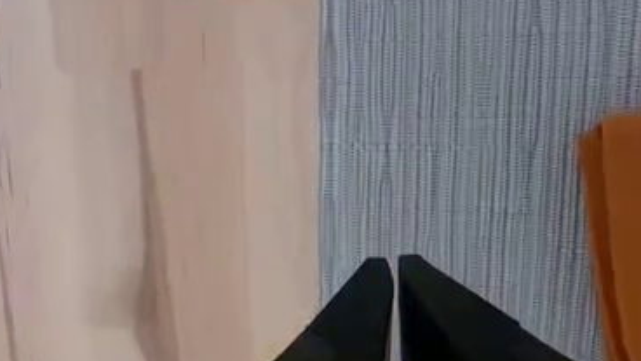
Work out how far pixel (347,231) is from the camera's viewpoint.
A) 203 mm B) 315 mm C) 488 mm D) 757 mm

A

What is the Euclidean distance between pixel (450,28) and pixel (242,91)?
A) 78 mm B) 162 mm

A

what is distance of pixel (450,28) to the camera
A) 59 mm B) 124 mm C) 85 mm D) 180 mm

D

Does pixel (295,86) fall at a range of less than 100 mm from the camera?
A) No B) Yes

A

